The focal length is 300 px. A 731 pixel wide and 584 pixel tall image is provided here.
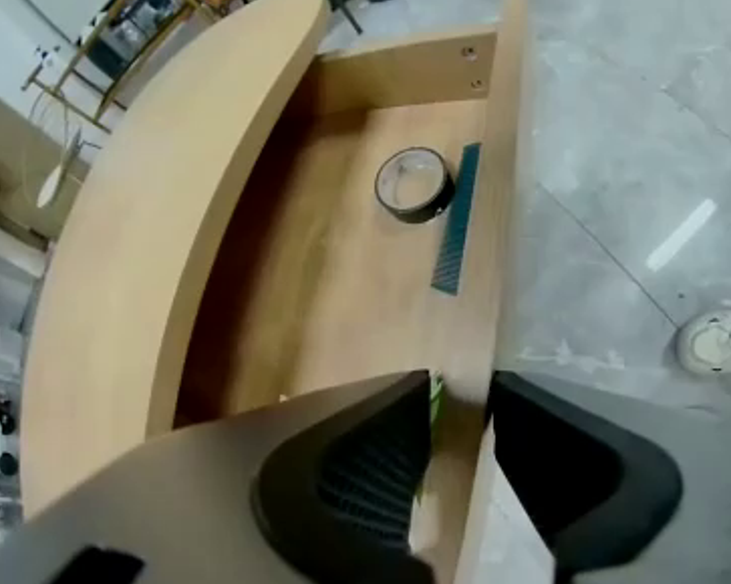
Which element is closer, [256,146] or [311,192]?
[256,146]

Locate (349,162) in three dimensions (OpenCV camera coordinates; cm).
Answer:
(-1.5, -9.1, 21.0)

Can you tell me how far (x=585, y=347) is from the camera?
41.2 cm

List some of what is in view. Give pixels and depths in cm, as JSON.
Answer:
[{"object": "white shoe", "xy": [725, 343], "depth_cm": 25.3}]

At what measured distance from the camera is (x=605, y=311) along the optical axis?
0.403 meters

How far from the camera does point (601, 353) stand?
15.59 inches

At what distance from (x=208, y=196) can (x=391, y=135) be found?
124 millimetres

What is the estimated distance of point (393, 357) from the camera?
0.162 metres

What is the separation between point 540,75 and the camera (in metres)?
0.553

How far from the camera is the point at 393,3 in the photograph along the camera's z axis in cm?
98.0

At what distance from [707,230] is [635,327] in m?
0.239

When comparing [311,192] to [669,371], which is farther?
[669,371]

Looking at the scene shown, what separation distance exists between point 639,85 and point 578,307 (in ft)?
1.880

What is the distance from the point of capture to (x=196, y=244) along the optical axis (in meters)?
0.161

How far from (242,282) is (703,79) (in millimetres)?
1003

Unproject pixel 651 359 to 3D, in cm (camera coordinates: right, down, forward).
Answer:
(43.0, 13.4, 34.9)

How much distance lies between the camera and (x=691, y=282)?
12.75 inches
